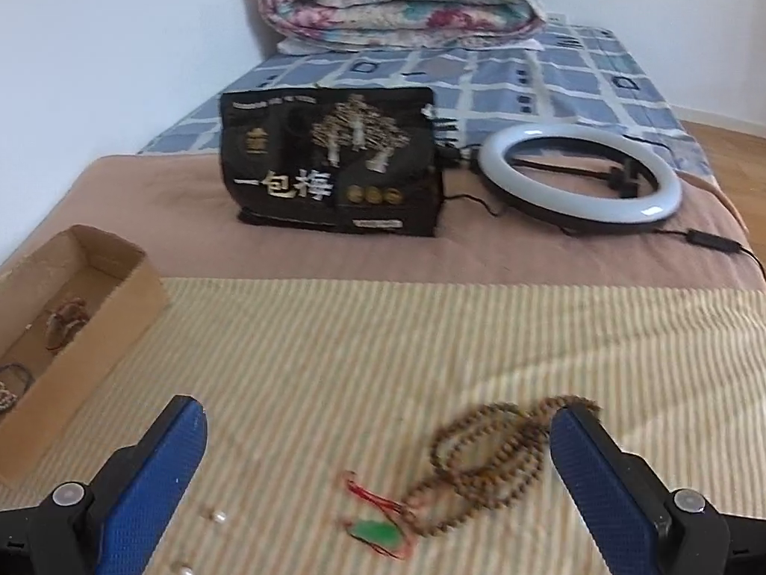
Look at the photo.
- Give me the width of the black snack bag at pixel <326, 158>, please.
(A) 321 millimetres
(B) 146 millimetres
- B
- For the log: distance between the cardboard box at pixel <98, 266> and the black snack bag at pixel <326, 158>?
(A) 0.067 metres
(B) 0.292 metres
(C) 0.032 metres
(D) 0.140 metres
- B
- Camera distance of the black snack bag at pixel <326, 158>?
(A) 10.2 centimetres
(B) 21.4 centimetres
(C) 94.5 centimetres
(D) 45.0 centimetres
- D
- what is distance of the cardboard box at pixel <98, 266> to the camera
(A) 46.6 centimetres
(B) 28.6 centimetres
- A
